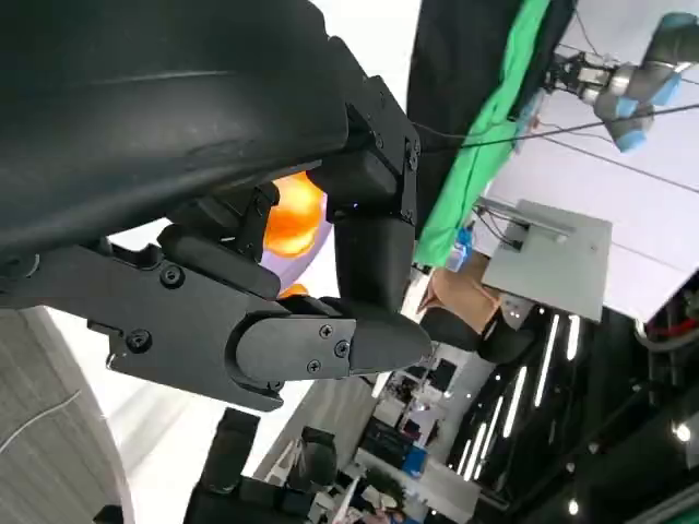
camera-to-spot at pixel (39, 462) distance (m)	1.2
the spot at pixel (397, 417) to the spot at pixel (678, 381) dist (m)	3.2
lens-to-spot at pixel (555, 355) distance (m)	5.0
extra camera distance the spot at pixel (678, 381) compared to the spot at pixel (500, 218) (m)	1.8
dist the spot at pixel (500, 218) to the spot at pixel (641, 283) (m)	1.3
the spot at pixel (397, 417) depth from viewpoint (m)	5.6
